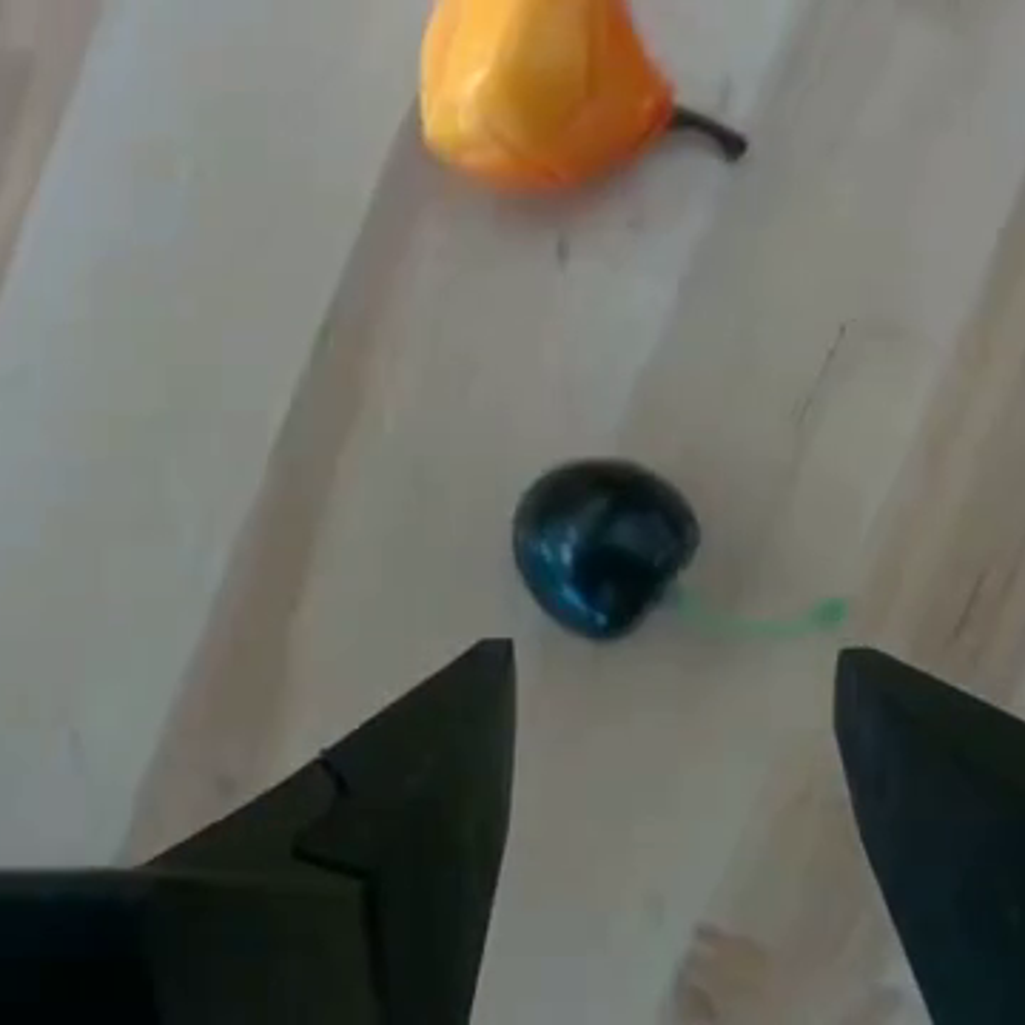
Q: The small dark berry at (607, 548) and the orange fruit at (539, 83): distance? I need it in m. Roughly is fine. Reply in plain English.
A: About 0.06 m.
